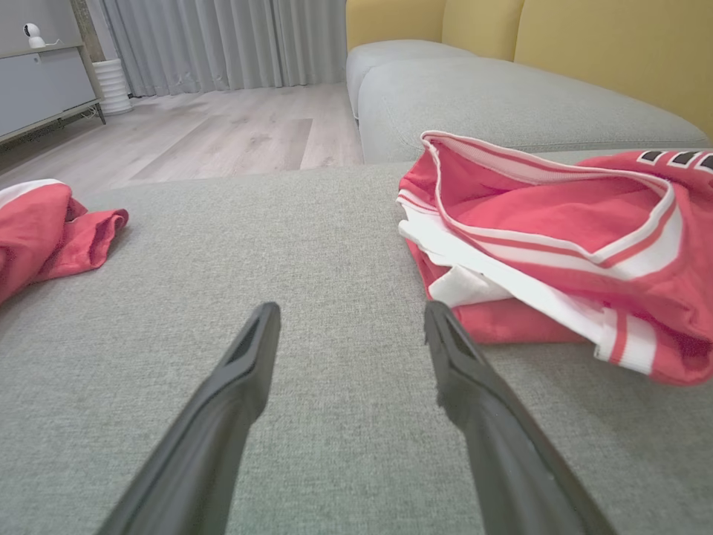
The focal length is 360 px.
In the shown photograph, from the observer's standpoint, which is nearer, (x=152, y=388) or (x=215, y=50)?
(x=152, y=388)

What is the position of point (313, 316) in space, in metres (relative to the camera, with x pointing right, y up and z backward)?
(-0.023, -0.027, -0.196)

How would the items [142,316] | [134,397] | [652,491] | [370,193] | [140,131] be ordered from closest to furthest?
[652,491]
[134,397]
[142,316]
[370,193]
[140,131]

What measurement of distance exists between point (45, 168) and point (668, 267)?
2.32 m

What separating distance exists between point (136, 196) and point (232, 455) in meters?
0.39

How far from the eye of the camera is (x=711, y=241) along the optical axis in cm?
17.0

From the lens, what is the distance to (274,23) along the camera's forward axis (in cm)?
311.9

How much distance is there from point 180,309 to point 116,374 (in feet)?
0.15

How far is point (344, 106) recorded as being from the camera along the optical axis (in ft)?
8.14

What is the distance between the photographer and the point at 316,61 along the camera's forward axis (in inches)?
129.74

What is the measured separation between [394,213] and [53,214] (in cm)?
25.5

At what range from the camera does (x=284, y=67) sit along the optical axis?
10.847 feet

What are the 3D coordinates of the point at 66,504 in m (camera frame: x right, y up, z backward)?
(-0.111, -0.091, -0.128)

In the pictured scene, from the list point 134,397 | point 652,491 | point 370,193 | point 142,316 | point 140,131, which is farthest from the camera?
point 140,131

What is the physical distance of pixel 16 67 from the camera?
1751 mm

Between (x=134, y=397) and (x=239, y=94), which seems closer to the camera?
(x=134, y=397)

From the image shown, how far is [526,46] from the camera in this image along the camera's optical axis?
1.34 m

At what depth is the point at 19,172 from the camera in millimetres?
1693

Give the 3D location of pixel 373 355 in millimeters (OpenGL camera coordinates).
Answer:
(8, -42, -173)

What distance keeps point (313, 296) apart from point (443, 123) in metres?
0.52

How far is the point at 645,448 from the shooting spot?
0.13 meters

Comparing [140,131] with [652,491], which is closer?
[652,491]

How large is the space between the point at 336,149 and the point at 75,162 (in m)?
1.30
